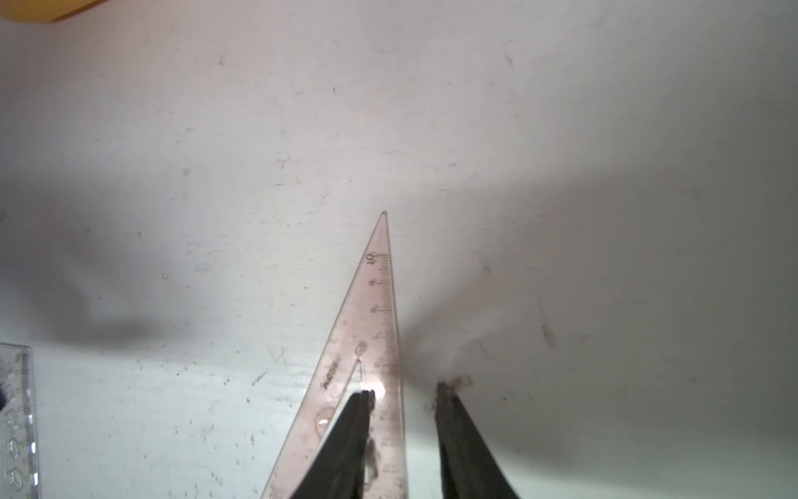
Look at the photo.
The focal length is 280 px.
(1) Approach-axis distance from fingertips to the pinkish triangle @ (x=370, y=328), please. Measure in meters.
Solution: 0.026 meters
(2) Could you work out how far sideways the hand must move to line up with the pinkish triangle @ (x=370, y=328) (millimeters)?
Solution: 12 millimeters to the left
